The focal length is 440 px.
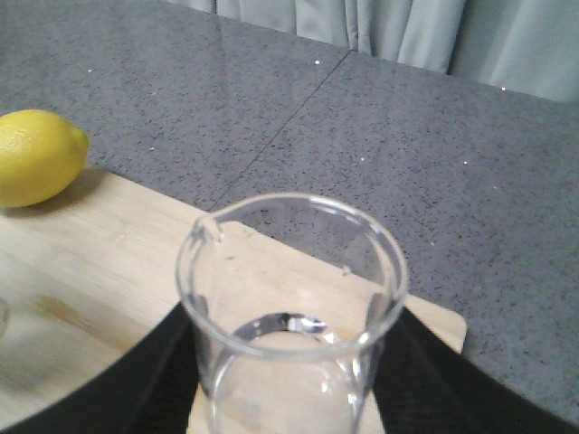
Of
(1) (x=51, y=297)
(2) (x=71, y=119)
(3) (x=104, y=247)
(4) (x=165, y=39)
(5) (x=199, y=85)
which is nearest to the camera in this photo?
(1) (x=51, y=297)

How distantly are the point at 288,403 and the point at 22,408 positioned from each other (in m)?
0.202

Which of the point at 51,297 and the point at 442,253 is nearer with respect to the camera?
the point at 51,297

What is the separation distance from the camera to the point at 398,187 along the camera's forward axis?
39.1 centimetres

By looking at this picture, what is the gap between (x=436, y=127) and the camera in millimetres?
451

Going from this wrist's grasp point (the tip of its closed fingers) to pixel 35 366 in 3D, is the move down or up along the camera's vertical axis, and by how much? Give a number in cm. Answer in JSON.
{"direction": "down", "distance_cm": 5.9}

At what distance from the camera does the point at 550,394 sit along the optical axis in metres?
0.267

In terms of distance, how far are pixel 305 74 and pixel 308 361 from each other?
18.52 inches

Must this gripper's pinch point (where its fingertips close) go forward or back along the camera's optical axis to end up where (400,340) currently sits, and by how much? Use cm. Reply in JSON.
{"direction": "back", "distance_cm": 2.4}

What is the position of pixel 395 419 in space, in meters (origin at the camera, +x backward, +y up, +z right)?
(-0.097, -0.046, 0.022)

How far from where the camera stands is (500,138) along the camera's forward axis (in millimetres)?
440

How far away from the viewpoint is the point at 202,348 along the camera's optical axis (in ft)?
0.341

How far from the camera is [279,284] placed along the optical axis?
0.148 metres

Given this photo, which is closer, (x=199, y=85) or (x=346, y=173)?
(x=346, y=173)

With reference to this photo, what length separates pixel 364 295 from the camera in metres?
0.113

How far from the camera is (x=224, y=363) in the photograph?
10.0 cm

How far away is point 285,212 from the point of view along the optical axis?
0.115 meters

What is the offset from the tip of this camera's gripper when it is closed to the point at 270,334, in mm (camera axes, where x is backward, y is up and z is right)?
(-26, -9, -8)

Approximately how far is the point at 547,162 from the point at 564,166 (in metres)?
0.014

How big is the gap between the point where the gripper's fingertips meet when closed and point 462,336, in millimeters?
193

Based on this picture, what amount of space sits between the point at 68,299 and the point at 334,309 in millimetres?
219

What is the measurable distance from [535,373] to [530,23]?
13.47 inches

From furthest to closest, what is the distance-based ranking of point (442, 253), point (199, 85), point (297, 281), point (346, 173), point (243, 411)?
point (199, 85)
point (346, 173)
point (442, 253)
point (297, 281)
point (243, 411)

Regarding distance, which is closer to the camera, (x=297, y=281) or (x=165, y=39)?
(x=297, y=281)

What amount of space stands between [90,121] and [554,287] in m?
0.435

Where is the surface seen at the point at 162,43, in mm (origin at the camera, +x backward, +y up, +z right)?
(-560, 205, -164)

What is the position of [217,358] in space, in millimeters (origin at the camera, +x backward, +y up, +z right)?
(-100, -34, -17)
